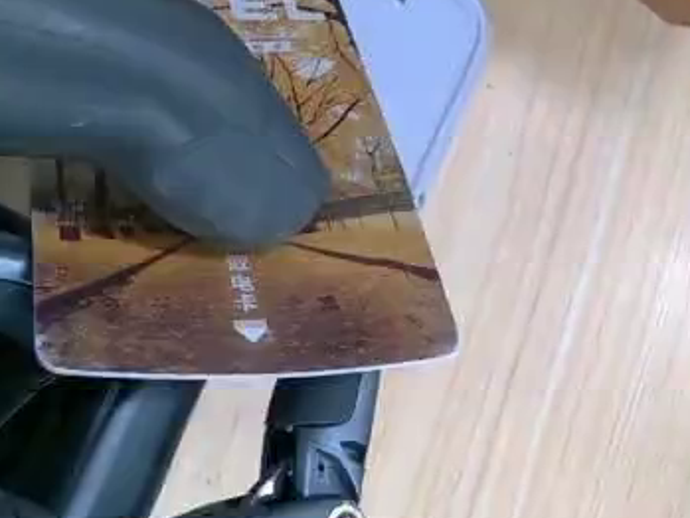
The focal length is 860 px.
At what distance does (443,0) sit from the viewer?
20.6cm

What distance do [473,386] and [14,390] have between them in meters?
0.142

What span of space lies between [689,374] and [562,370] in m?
0.062

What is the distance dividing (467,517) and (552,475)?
34 millimetres

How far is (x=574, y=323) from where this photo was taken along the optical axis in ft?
0.854

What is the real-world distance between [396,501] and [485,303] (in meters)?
0.060

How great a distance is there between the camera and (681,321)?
28.9cm

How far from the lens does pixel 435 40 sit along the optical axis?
206mm

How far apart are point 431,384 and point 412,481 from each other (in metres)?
0.026

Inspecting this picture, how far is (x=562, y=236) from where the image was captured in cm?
25.7

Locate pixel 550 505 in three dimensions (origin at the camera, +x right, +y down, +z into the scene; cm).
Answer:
(6.2, 7.4, 25.6)

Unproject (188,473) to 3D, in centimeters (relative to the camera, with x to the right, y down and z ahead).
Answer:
(-3.6, 4.9, 19.1)

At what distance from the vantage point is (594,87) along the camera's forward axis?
26.4 centimetres

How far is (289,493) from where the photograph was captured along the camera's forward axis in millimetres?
124

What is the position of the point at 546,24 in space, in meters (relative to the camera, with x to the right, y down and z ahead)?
(0.057, -0.066, 0.254)

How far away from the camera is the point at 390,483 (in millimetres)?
222

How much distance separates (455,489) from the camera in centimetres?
23.5

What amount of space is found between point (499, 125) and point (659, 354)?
99 mm
